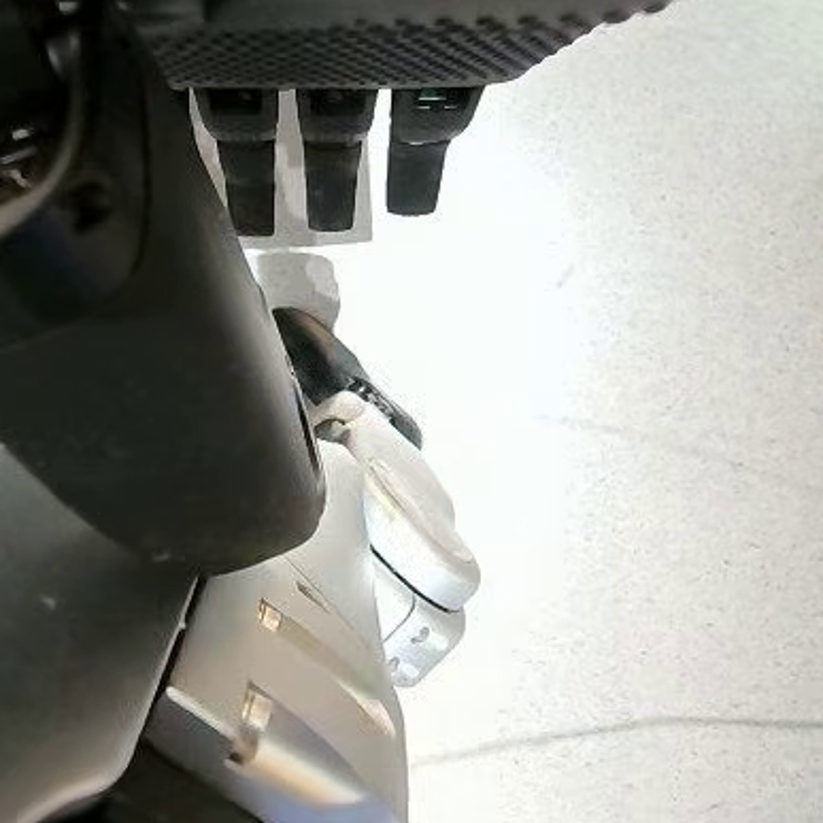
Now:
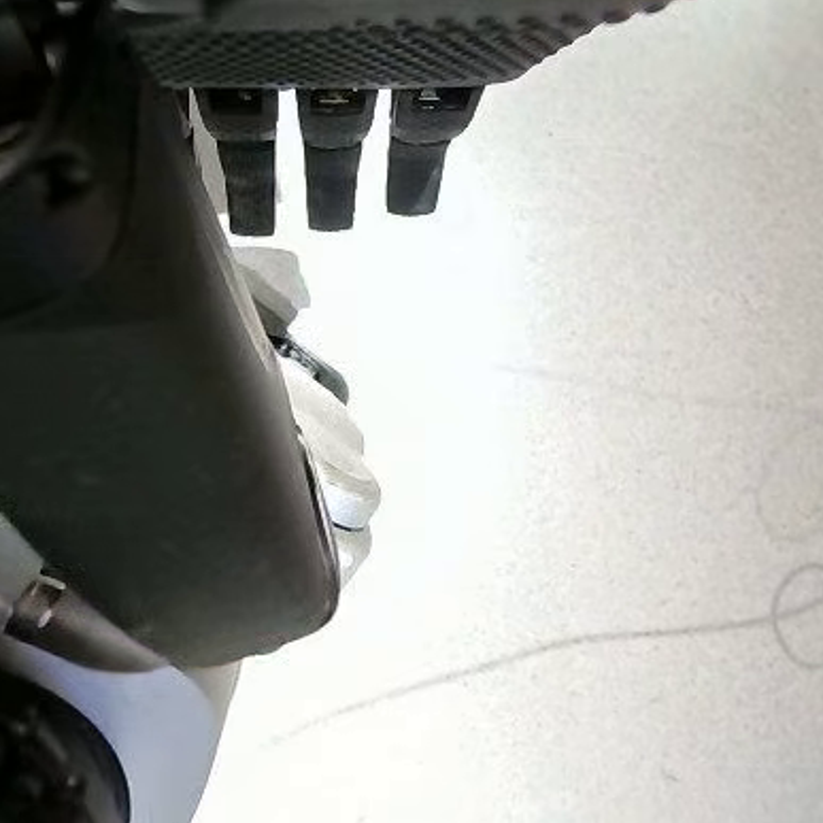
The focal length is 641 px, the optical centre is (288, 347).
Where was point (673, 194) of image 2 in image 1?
[792, 273]
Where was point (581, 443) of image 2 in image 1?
[666, 524]
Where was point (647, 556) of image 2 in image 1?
[726, 653]
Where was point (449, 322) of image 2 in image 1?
[535, 381]
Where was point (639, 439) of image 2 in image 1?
[729, 528]
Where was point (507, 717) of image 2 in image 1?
[555, 802]
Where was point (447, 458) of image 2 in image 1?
[519, 522]
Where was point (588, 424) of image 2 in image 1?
[675, 505]
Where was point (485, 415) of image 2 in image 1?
[564, 483]
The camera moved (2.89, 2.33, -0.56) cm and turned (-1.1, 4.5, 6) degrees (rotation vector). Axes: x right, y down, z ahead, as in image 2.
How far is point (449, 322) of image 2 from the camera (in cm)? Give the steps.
Match in image 1: (535, 381)
Lens distortion: small
Corrected for the turn = (535, 381) rotated by (1.1, -4.5, -6) degrees = (480, 345)
Disparity in x = 480 - 449 = 31 px
Pixels from centre = 480 - 288 = 192 px
Depth = (focal length * move right - pixels from centre * move ahead) / disparity = (641 * 2.89 - 192 * (-0.56)) / 31 = (1852.49 - (-107.52)) / 31 = 1960.01 / 31 = 63.2 cm
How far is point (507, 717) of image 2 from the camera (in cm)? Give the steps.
Match in image 1: (555, 802)
Lens distortion: small
Corrected for the turn = (555, 802) rotated by (1.1, -4.5, -6) degrees = (538, 744)
Disparity in x = 538 - 507 = 31 px
Pixels from centre = 538 - 288 = 250 px
Depth = (focal length * move right - pixels from centre * move ahead) / disparity = (641 * 2.89 - 250 * (-0.56)) / 31 = (1852.49 - (-140)) / 31 = 1992.49 / 31 = 64.3 cm
